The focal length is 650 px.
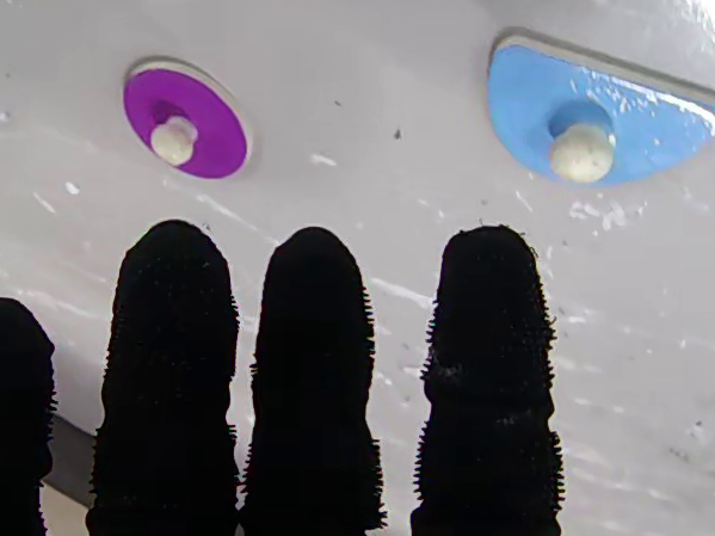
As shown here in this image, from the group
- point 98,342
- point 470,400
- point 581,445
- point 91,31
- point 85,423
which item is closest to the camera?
point 470,400

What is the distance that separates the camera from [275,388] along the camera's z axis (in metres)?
0.096

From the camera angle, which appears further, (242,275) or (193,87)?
(242,275)

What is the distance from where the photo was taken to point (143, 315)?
0.088 meters

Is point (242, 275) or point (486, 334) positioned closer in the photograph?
point (486, 334)

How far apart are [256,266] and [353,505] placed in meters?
0.172

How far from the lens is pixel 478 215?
19.6 centimetres

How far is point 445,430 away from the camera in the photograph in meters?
0.095

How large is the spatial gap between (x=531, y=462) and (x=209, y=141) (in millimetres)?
146

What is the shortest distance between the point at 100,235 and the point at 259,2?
0.152 m

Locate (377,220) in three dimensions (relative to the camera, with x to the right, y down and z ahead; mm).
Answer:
(6, -15, 212)

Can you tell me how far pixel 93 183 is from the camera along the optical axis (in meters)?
0.245

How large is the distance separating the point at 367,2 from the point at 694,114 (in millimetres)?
76

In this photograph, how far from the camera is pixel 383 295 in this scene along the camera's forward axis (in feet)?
0.799

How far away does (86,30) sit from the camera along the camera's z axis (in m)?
0.186

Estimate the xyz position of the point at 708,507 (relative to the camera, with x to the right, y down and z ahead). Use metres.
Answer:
(0.147, 0.102, 0.288)

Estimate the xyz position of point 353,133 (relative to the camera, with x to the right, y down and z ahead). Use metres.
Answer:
(-0.002, -0.038, 0.186)

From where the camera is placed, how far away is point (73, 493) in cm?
52.2

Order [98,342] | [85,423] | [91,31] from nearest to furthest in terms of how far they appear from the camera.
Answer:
[91,31], [98,342], [85,423]

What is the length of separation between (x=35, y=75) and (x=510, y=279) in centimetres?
18.2

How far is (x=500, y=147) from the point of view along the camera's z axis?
0.577ft

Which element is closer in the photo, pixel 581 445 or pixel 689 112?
pixel 689 112

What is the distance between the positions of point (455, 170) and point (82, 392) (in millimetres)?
383
